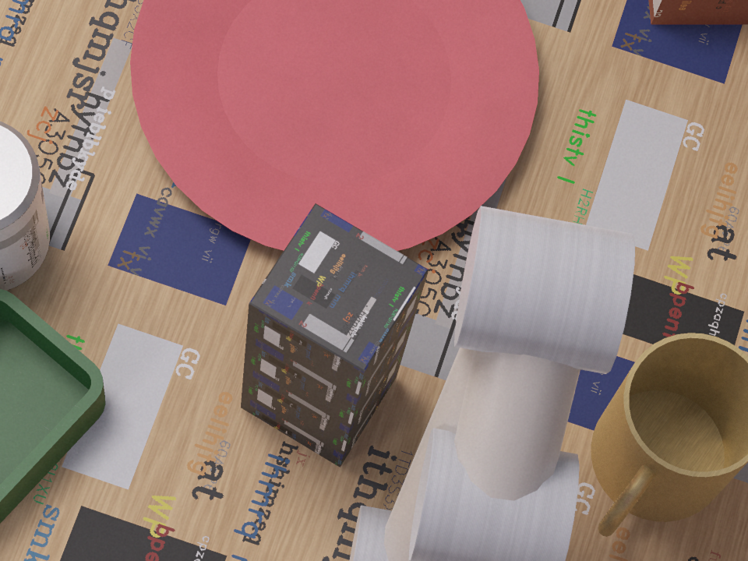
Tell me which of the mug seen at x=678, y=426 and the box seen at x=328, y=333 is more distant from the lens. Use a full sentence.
Comparing the box seen at x=328, y=333 and the mug seen at x=678, y=426, the more distant object is the mug.
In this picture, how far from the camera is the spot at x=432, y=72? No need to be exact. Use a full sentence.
The z-distance from the camera to the spot at x=432, y=72 is 144 centimetres.
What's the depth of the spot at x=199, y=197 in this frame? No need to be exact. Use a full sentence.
The range from the camera to the spot at x=199, y=197 is 138 centimetres.
